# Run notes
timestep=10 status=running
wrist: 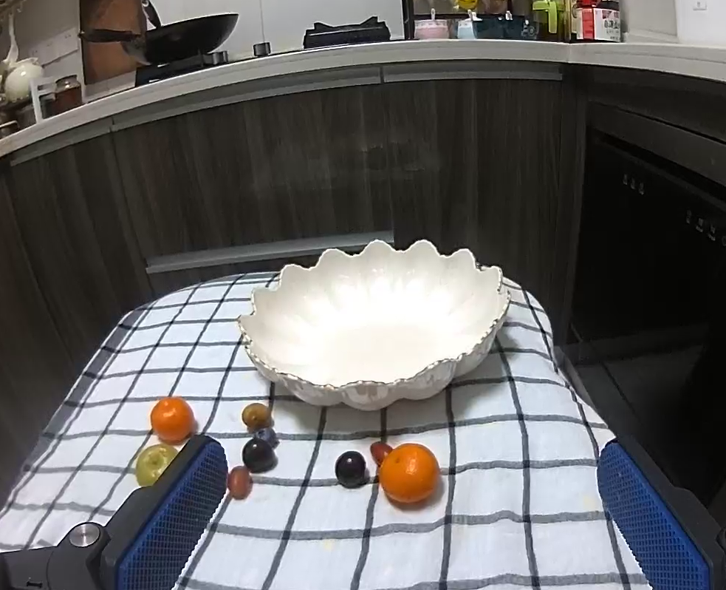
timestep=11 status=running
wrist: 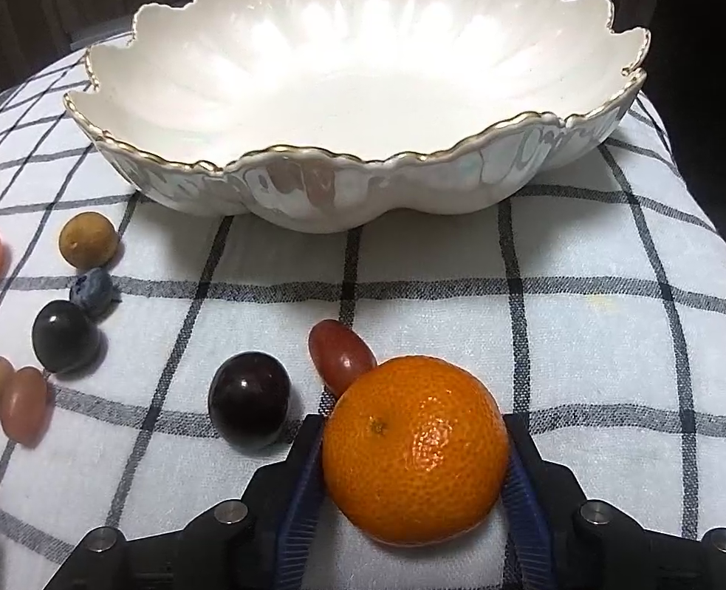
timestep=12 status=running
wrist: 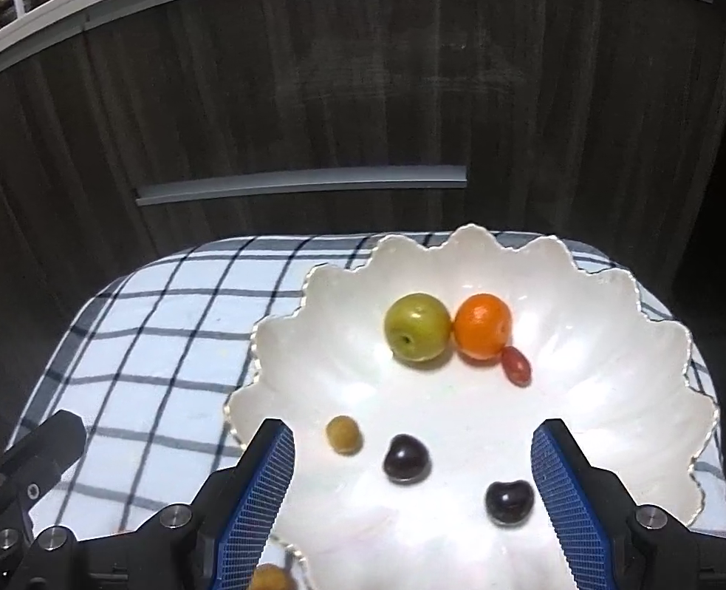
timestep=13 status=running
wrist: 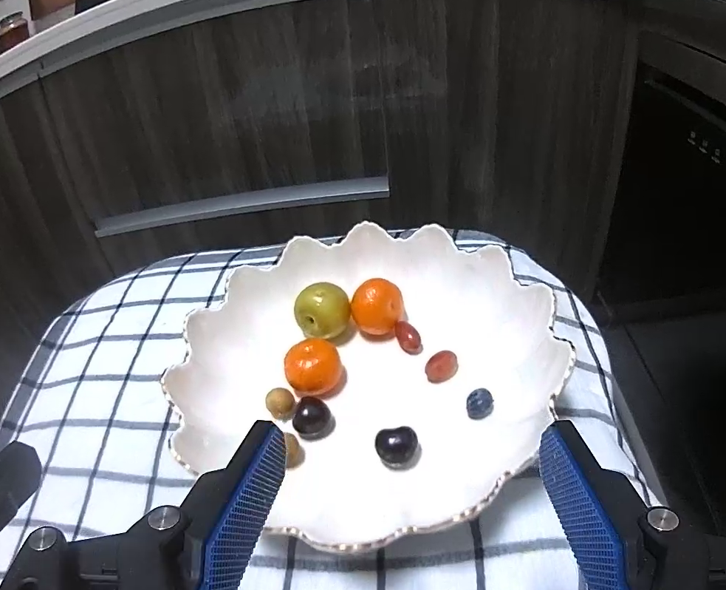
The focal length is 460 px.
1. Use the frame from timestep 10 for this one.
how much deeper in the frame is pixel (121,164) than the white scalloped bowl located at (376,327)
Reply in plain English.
The depth of pixel (121,164) minus the depth of the white scalloped bowl located at (376,327) comes out to 332 millimeters.
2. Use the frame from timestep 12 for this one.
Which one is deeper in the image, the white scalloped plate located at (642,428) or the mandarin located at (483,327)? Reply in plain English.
Of the mandarin located at (483,327) and the white scalloped plate located at (642,428), the more remote from the camera is the mandarin.
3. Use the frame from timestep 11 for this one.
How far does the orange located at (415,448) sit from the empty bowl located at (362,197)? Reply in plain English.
The estimated distance from the orange located at (415,448) to the empty bowl located at (362,197) is 70 millimeters.
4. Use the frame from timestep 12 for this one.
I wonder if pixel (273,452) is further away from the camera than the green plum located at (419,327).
no
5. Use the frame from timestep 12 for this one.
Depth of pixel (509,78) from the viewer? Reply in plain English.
Relative to the camera, pixel (509,78) sits at a depth of 551 millimeters.
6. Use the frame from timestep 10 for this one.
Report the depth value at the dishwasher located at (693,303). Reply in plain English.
In camera coordinates, the dishwasher located at (693,303) has a depth of 500 millimeters.
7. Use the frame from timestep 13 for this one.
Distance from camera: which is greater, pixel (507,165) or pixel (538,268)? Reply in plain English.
Measured from the camera, the farther of pixel (507,165) and pixel (538,268) is pixel (507,165).
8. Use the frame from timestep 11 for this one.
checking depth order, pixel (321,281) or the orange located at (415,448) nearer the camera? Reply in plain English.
Looking at pixel (321,281) and the orange located at (415,448), what sits nearer the lens is the orange located at (415,448).
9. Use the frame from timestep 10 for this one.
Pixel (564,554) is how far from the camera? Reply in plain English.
Pixel (564,554) sits 246 millimeters from the camera.
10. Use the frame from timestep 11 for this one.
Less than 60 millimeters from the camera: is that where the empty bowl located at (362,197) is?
no
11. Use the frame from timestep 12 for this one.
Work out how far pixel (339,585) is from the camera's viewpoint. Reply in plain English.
The distance between the lens and pixel (339,585) is 179 millimeters.
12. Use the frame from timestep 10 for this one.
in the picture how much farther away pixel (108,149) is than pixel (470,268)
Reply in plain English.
Pixel (108,149) sits deeper in the scene than pixel (470,268), by 328 millimeters.
